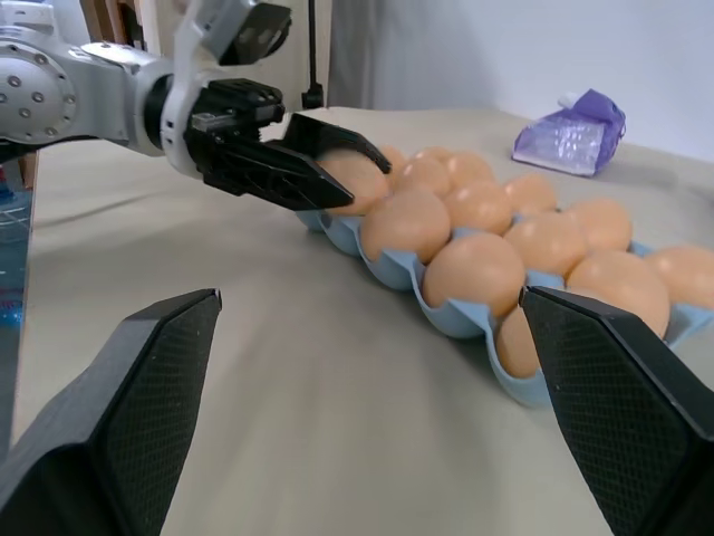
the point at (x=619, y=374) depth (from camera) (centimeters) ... 6.9
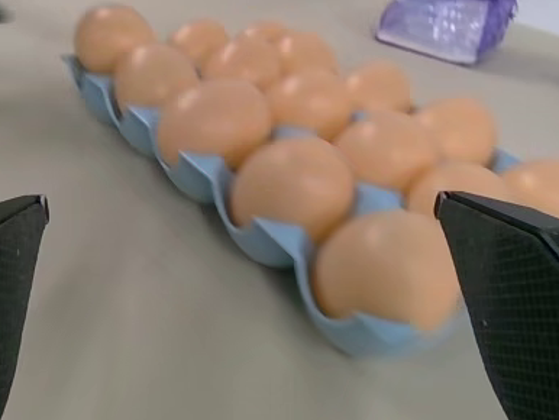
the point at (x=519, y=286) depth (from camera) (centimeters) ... 8.3
